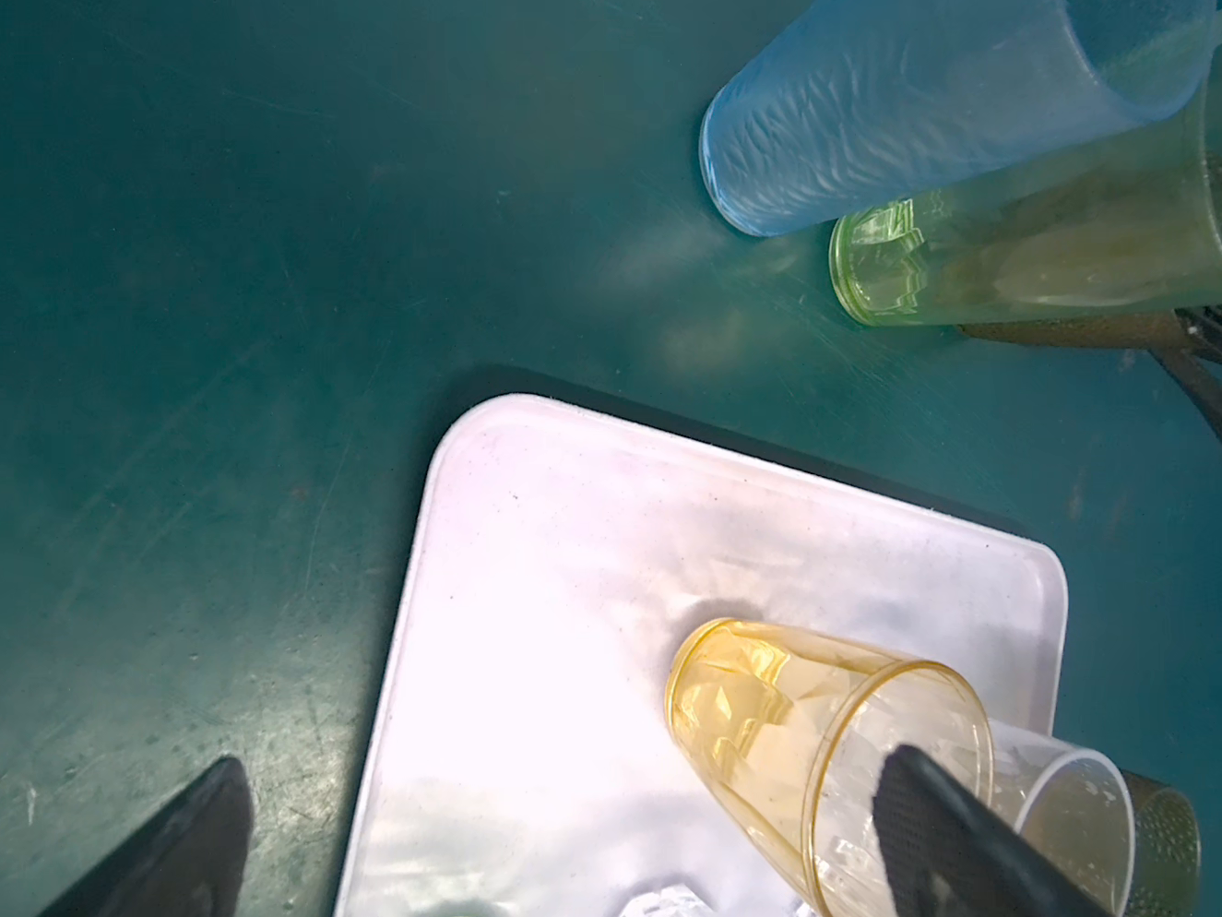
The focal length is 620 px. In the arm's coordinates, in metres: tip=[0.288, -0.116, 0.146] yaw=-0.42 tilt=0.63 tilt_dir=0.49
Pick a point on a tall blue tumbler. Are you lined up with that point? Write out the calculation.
Tall blue tumbler: at (1014, 31)
Where the gripper would land if it went straight down: (399, 593)
Gap right in the image: about 0.125 m
Gap up in the image: about 0.142 m
Image right, in the arm's axes = (cos(yaw), sin(yaw)) = (cos(-0.42), sin(-0.42)) = (0.913, -0.408)
Image up, in the arm's axes = (-sin(yaw), cos(yaw)) = (0.408, 0.913)
Move = gap right * image right + gap up * image up = 0.125 * (0.913, -0.408) + 0.142 * (0.408, 0.913) = (0.172, 0.079) m
New position = tip + move = (0.288, -0.116) + (0.172, 0.079) = (0.460, -0.037) m
Length of the move = sqrt(0.172^2 + 0.079^2) = 0.189 m
Lined up (within 0.02 m)? 0.189 >= 0.02, so no
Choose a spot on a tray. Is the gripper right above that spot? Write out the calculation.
Tray: at (596, 535)
Where the gripper would land if it went straight down: (399, 593)
Gap right in the image: about 0.077 m
Gap up in the image: about 0.012 m
Image right, in the arm's axes = (cos(yaw), sin(yaw)) = (cos(-0.42), sin(-0.42)) = (0.913, -0.408)
Image up, in the arm's axes = (-sin(yaw), cos(yaw)) = (0.408, 0.913)
Move = gap right * image right + gap up * image up = 0.077 * (0.913, -0.408) + 0.012 * (0.408, 0.913) = (0.075, -0.020) m
New position = tip + move = (0.288, -0.116) + (0.075, -0.020) = (0.363, -0.136) m
Length of the move = sqrt(0.075^2 + (-0.020)^2) = 0.078 m
Lined up (within 0.02 m)? 0.078 >= 0.02, so no
